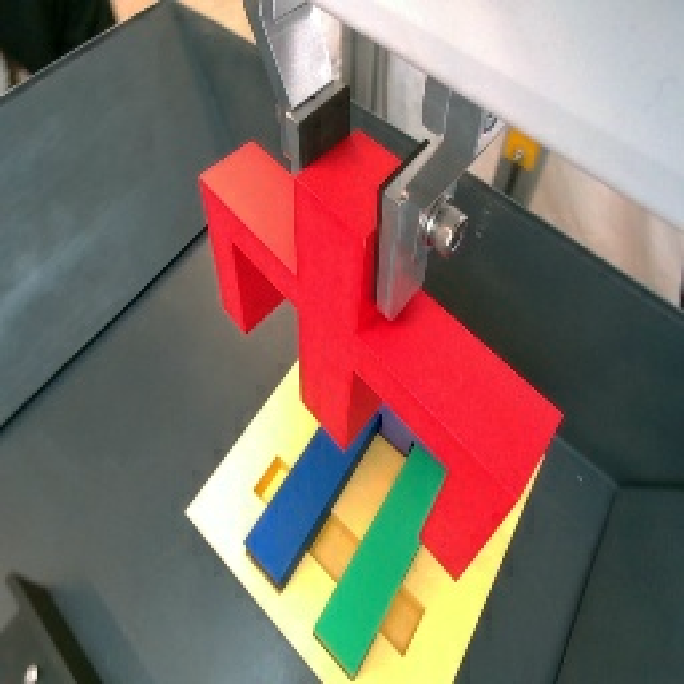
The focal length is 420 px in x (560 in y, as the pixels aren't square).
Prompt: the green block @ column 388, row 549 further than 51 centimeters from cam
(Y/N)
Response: N

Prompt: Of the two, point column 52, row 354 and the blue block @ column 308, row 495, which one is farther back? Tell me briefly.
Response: point column 52, row 354

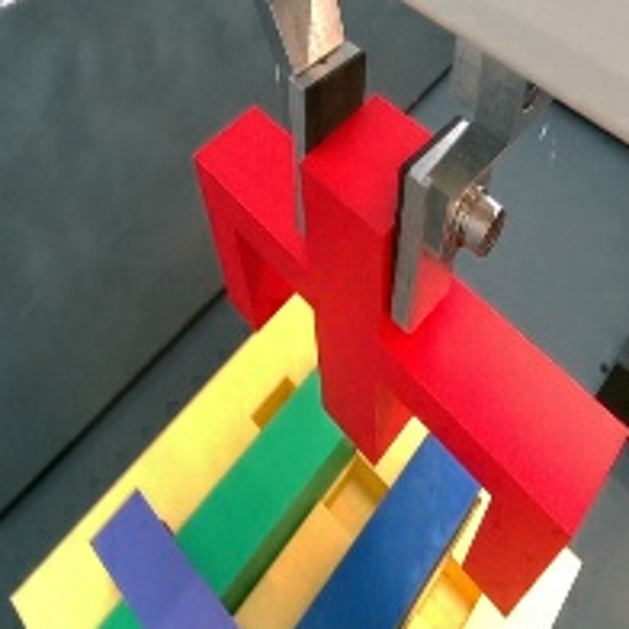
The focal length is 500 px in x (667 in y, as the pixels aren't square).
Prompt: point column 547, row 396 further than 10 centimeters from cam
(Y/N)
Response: Y

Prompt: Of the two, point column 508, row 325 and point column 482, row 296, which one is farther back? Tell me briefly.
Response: point column 482, row 296

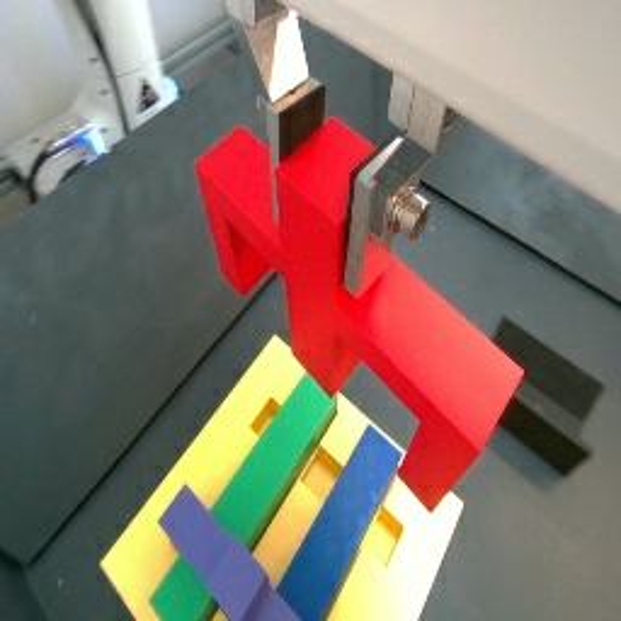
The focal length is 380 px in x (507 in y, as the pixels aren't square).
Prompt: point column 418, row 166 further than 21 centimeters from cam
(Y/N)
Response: N

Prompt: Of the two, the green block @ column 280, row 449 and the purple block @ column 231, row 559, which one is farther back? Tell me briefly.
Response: the green block

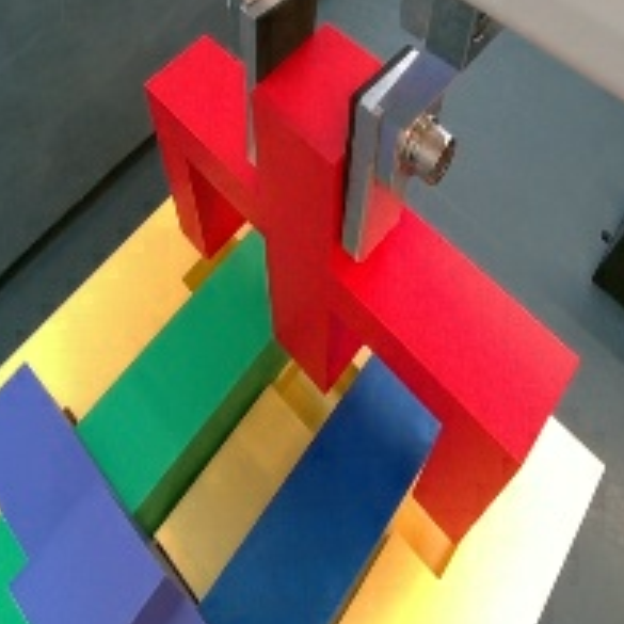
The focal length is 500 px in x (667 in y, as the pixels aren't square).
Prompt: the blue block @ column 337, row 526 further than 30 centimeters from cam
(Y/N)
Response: N

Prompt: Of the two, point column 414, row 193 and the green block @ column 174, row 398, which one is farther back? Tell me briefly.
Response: point column 414, row 193

